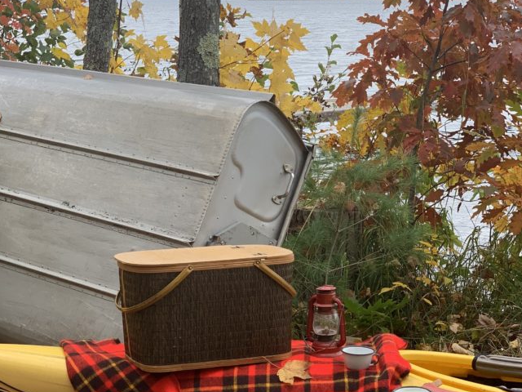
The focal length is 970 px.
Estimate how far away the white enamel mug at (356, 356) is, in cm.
393.8
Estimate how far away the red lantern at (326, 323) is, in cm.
418.8
